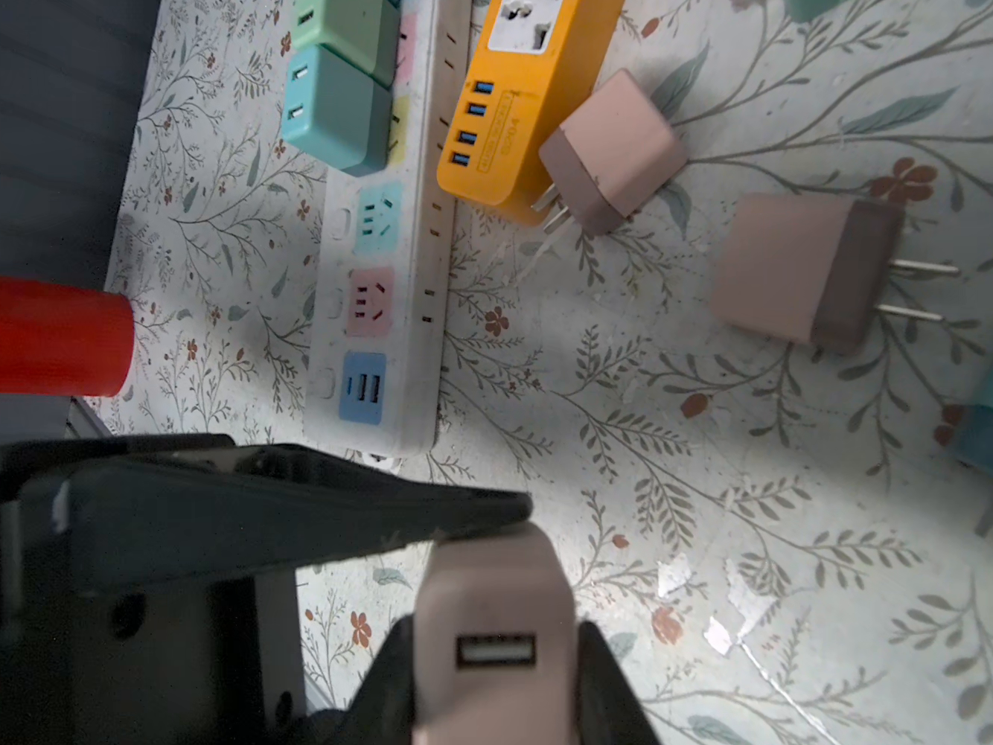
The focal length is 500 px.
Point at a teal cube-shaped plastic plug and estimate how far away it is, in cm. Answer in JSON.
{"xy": [339, 105], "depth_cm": 24.0}
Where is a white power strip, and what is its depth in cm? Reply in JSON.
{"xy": [388, 219], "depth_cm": 26.1}
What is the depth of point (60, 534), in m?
0.085
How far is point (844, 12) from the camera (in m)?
0.176
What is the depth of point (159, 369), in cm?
47.5
